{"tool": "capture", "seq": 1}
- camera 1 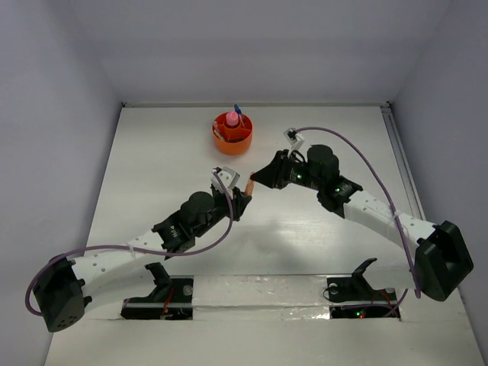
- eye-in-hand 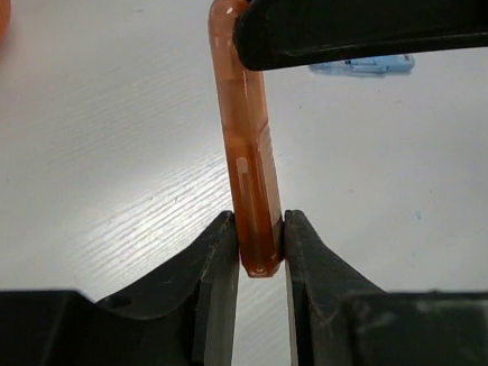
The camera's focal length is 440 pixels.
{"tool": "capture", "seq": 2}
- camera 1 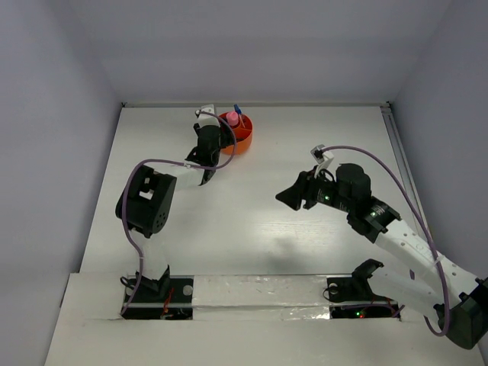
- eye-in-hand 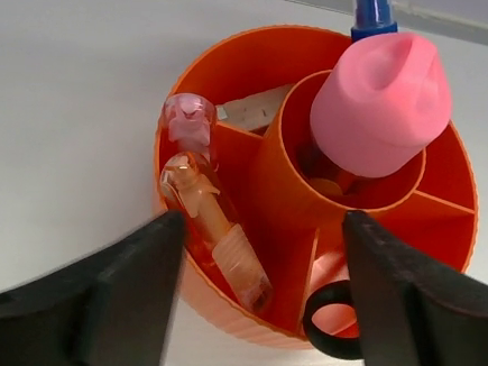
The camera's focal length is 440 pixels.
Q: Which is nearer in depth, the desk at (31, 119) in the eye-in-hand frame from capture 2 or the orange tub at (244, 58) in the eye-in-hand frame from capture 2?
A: orange tub
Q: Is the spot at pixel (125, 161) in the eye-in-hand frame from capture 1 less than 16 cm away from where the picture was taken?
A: No.
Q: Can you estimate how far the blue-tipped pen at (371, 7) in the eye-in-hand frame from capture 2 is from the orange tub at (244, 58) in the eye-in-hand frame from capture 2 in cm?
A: 6.4
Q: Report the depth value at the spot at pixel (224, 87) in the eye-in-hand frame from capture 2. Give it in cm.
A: 22.0
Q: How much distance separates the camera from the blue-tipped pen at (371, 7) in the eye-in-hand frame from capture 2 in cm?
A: 18.7
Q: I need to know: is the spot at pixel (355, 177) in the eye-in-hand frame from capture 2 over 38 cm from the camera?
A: No.
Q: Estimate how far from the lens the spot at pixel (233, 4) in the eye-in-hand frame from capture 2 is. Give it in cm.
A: 33.3
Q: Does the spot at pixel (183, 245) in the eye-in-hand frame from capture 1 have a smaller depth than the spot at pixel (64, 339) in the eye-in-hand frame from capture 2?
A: No.
